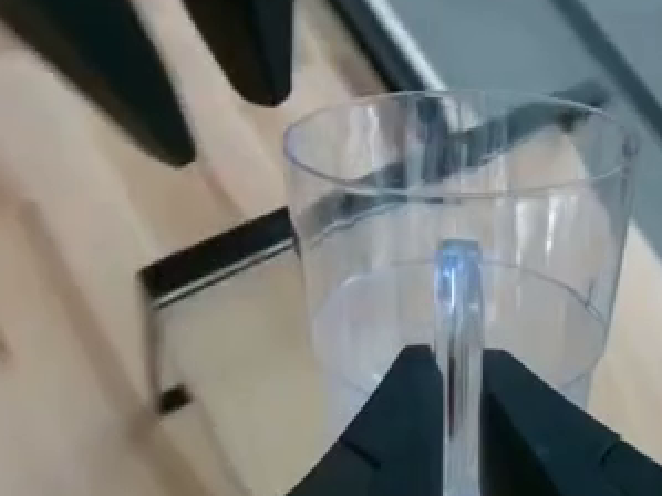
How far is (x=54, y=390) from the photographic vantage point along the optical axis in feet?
1.244

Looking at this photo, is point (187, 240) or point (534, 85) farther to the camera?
point (534, 85)

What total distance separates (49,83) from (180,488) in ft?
0.821

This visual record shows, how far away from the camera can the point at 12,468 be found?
0.361m

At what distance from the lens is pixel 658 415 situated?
0.900 feet

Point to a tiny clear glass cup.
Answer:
(452, 282)

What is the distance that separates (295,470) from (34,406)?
0.623ft

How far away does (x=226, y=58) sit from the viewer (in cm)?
12.1

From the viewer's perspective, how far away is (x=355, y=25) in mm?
505

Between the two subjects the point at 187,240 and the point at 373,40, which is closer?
the point at 187,240

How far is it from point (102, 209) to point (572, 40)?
1618 millimetres

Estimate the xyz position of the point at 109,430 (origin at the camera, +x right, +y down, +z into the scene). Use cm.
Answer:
(-11.1, 9.2, 37.6)

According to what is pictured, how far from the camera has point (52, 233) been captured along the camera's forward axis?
16.22 inches

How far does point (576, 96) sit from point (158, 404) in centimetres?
155.1

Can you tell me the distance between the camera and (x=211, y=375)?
249mm

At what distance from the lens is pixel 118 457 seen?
1.219ft

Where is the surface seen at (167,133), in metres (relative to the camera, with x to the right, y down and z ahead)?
(-0.024, -0.017, 0.111)

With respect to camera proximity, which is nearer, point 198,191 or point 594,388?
point 594,388
